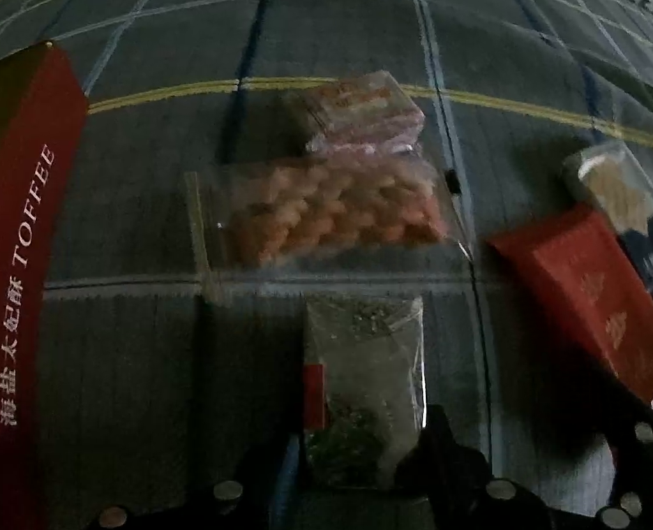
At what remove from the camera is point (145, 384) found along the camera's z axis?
0.128 meters

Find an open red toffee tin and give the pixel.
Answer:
(16, 291)

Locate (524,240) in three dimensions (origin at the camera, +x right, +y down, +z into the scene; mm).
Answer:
(82, -12, 149)

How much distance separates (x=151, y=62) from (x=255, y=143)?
0.355 feet

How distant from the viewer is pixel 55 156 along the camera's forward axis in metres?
0.154

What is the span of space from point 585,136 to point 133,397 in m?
0.267

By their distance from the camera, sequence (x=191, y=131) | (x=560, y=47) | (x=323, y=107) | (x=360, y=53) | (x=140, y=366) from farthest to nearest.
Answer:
(x=560, y=47) > (x=360, y=53) > (x=191, y=131) > (x=323, y=107) > (x=140, y=366)

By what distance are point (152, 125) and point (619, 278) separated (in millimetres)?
230

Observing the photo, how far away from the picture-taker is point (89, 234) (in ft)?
0.501

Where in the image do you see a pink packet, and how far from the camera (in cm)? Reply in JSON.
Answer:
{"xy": [361, 113], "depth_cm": 15.2}

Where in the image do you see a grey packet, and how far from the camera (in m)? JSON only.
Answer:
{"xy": [367, 355], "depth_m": 0.109}

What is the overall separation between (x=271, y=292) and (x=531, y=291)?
10.3 cm

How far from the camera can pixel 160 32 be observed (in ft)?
0.711

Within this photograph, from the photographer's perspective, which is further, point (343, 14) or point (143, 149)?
point (343, 14)

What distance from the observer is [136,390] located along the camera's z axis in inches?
4.98

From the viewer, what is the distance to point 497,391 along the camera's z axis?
0.131 meters

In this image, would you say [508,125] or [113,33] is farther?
[113,33]

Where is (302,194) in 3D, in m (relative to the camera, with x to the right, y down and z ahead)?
(-0.009, -0.025, 0.138)

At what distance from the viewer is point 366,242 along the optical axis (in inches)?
5.27

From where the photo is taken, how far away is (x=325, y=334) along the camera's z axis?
4.40 inches
